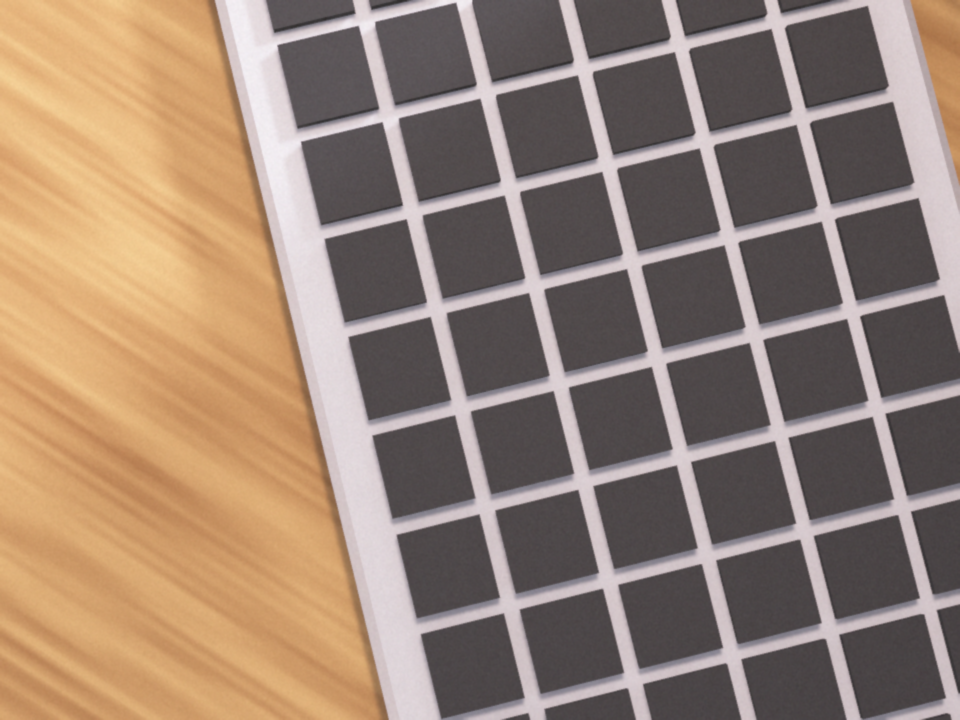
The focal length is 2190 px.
Q: Please tell me the depth of the point at (948, 5) as seen from the camera. Answer in centimetres. Leave out the unit.
A: 43.4
Q: How far back from the lens is the point at (377, 381) (centimetres)? Leave out the unit.
A: 40.8
Q: Please determine how far apart the point at (948, 5) and the point at (852, 323) are. Answer in centimetres. Leave out the unit.
A: 7.0
Q: what is distance of the point at (363, 99) to the camera
Answer in centimetres. Leave out the unit.
A: 41.2
Q: What is the distance between the point at (755, 0) and the point at (363, 99), measured point to point (centimetres)? Leave out the unit.
A: 7.7
